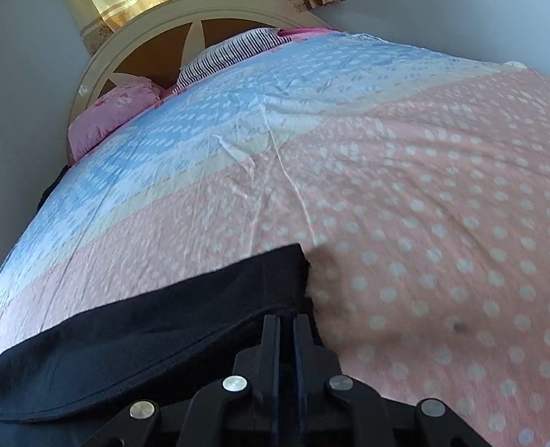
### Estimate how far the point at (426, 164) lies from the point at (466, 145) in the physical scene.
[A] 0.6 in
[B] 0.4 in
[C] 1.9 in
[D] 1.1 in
[C]

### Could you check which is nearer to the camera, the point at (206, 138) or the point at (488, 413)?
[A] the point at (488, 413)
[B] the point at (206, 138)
[A]

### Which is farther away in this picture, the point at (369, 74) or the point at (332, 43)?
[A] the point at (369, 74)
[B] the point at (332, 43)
[B]

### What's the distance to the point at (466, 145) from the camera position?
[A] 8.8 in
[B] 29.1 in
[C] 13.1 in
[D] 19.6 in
[A]

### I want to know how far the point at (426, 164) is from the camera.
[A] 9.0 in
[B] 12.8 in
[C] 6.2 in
[A]

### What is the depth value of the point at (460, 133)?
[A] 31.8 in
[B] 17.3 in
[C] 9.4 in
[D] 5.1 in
[C]

